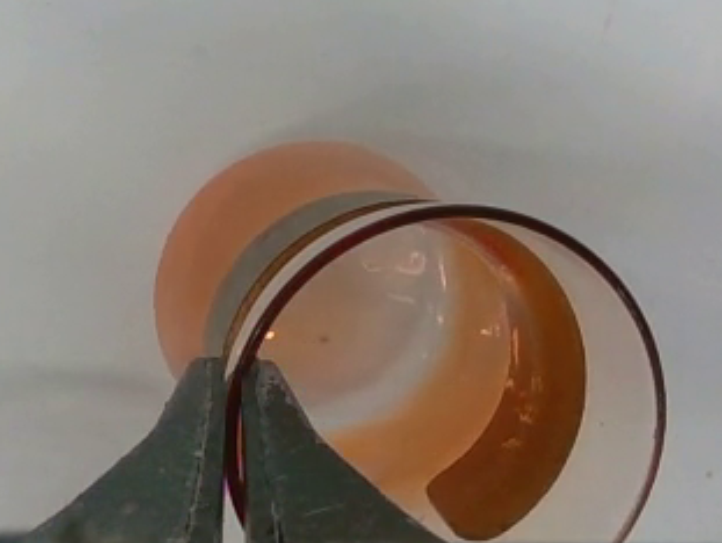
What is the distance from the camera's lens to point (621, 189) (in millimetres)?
327

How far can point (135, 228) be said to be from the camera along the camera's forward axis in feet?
0.867

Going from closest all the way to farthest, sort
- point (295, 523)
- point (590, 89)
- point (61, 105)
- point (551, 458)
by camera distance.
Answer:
point (295, 523) < point (551, 458) < point (61, 105) < point (590, 89)

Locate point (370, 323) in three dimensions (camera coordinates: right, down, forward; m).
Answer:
(0.002, 0.014, 0.254)

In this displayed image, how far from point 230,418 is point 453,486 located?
90mm

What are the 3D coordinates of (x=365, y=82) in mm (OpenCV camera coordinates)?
(1, -59, 287)

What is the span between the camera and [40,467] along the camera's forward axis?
261 millimetres

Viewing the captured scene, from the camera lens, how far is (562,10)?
311 millimetres

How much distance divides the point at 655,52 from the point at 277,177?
14.2 centimetres

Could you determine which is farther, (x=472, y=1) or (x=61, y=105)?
(x=472, y=1)

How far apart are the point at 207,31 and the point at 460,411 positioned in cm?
13.4

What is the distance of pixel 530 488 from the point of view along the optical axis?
0.192 metres

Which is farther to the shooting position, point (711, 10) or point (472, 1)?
point (711, 10)

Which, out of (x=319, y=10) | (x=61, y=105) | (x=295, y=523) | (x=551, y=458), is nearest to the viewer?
(x=295, y=523)

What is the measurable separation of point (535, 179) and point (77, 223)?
15.1 centimetres

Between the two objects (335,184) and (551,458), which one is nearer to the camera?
(551,458)

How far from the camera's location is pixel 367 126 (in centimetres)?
28.9

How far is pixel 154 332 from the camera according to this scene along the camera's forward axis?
0.885 feet

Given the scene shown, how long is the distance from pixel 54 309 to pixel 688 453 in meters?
0.235

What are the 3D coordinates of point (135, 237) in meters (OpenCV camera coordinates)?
(-0.067, -0.010, 0.265)

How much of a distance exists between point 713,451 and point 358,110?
189mm

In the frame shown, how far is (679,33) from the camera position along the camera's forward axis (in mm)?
329

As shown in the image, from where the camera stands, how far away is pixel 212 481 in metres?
0.095
